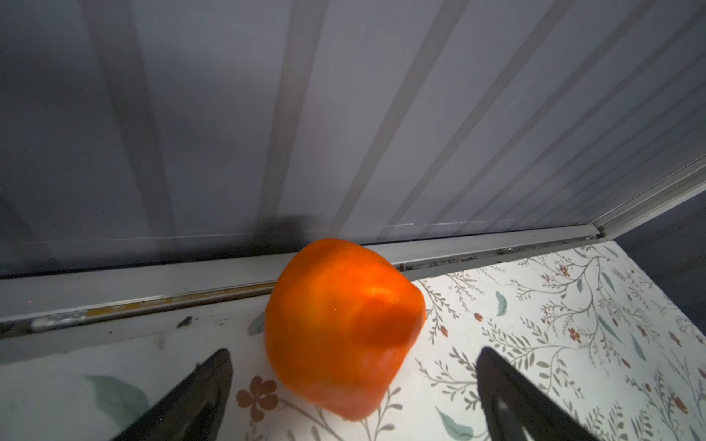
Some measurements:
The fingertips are 6.0 cm off the table.
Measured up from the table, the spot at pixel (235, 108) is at 9.0 cm.
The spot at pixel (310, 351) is 5.1 cm above the table.
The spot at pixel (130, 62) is 10.0 cm above the table.
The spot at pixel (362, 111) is 10.0 cm above the table.
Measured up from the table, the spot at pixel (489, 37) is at 14.7 cm.
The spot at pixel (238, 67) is 10.6 cm above the table.
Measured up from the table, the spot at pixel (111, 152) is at 6.2 cm.
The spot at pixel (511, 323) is 0.0 cm above the table.
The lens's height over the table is 15.7 cm.
